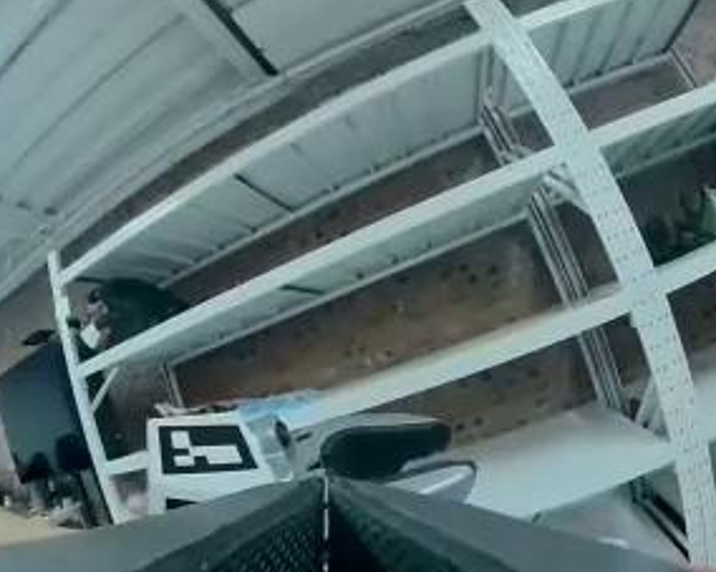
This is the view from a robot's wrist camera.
distance from camera to point <379, 386> (m) = 1.04
point-to-point distance point <218, 250>–point <379, 386> (m) = 1.28
closer to viewer point <218, 250> vs point <538, 109> = point <538, 109>
